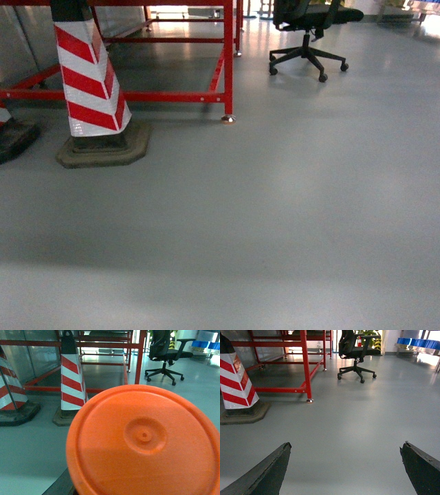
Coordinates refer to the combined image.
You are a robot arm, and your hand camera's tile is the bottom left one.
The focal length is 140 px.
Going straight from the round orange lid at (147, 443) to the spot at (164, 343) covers 2144 mm.
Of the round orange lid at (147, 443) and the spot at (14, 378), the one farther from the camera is the spot at (14, 378).
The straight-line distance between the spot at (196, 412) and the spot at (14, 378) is 1347 mm.
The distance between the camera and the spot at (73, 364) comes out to 990 mm.
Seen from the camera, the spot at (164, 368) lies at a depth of 2176 mm.
